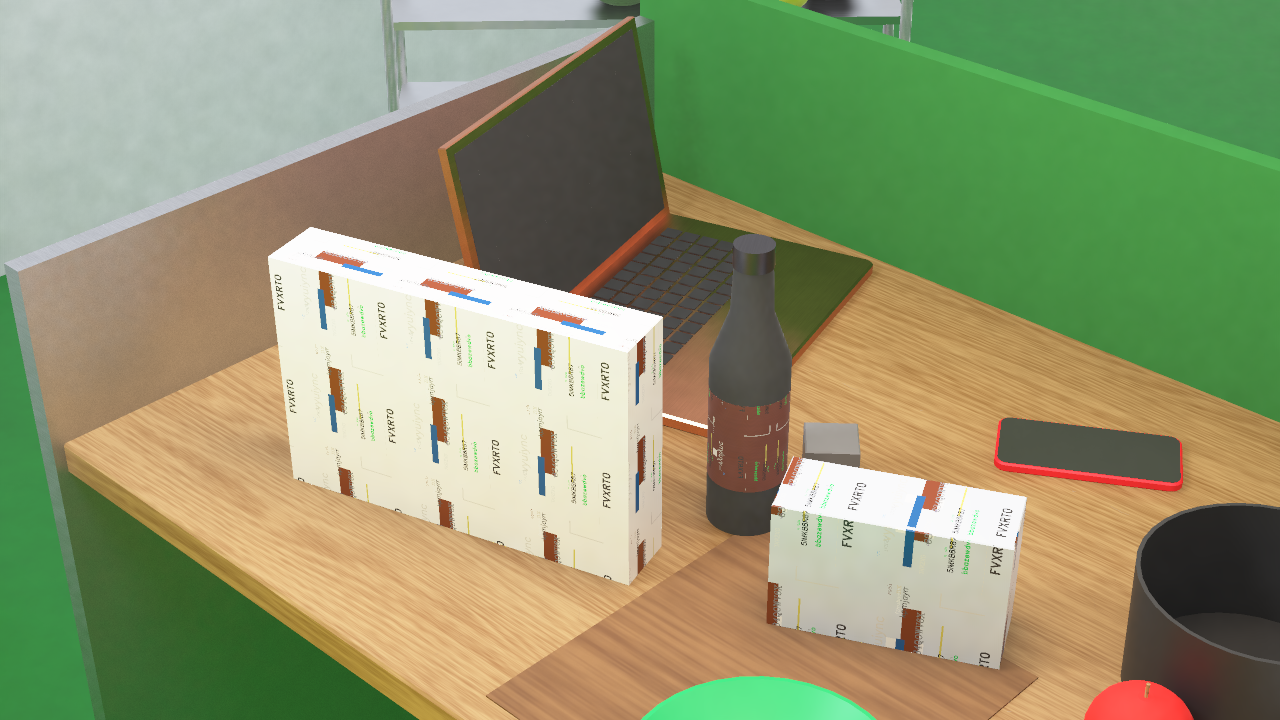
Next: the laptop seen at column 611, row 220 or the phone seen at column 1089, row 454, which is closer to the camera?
the phone

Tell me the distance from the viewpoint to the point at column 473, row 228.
around 156 centimetres

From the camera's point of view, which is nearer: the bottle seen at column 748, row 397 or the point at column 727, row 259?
the bottle seen at column 748, row 397

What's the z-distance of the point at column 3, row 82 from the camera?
around 352 centimetres

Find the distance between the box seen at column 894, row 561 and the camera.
around 127 centimetres

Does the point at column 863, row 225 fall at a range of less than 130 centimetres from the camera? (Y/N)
N

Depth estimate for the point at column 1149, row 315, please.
around 160 centimetres

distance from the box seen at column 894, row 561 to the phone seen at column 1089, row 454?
around 30 centimetres

